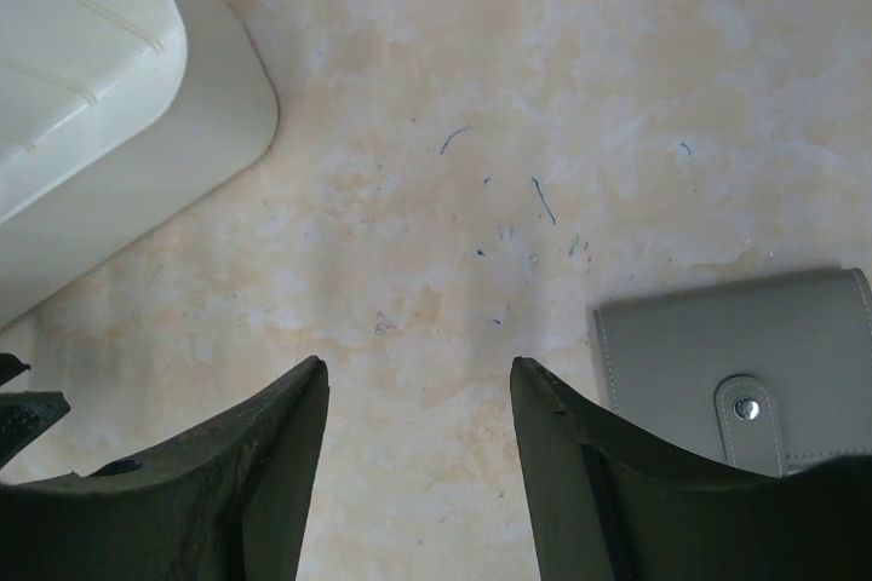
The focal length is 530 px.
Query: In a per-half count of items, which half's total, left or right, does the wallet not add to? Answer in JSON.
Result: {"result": "left"}
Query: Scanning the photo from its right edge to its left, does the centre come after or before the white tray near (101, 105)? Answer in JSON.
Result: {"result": "before"}
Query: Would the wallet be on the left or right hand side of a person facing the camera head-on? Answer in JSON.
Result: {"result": "left"}
